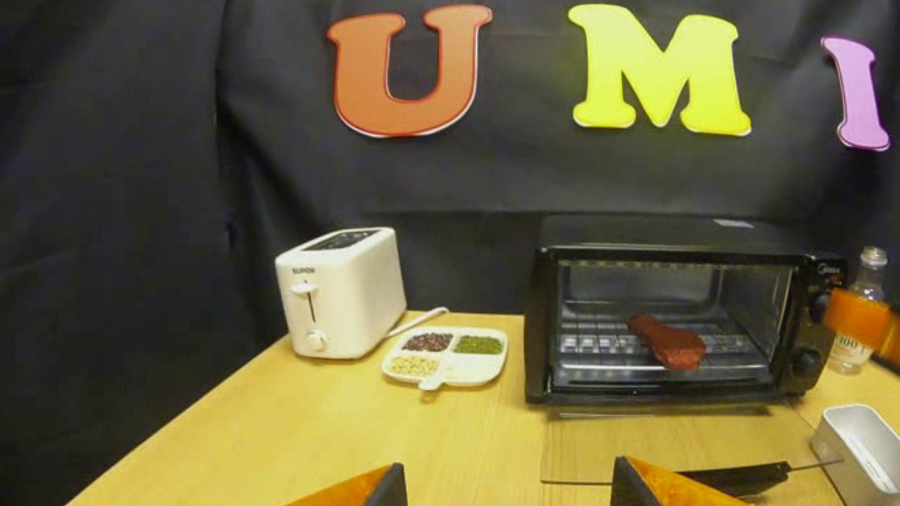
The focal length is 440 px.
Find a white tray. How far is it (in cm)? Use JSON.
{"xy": [471, 370], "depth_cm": 49.9}
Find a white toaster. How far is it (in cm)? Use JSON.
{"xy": [337, 274], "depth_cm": 48.6}
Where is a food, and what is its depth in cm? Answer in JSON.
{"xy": [677, 347], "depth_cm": 44.5}
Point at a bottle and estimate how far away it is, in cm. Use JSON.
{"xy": [852, 353], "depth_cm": 42.7}
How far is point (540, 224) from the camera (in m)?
0.71
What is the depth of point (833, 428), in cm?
29.2
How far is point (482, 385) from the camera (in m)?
0.49
